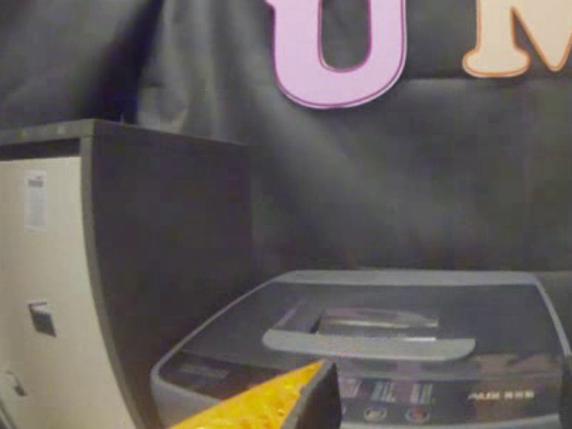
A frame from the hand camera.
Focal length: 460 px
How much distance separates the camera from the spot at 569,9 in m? 0.566
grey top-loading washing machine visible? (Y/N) Y
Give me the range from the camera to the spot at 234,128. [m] 0.894
